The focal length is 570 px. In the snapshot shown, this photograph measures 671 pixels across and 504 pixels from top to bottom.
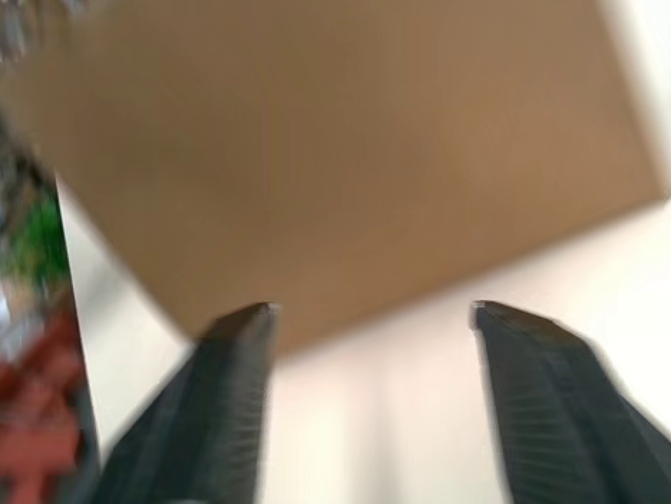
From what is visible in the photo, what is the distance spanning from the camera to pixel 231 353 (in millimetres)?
76

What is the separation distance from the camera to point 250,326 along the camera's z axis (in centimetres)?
8.4

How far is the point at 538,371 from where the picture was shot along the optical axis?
0.072 metres

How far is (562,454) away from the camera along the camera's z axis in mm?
64

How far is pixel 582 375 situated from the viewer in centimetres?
6.9

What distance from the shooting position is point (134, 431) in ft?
0.215

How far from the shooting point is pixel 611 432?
0.203 feet

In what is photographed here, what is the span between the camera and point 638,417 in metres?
0.065
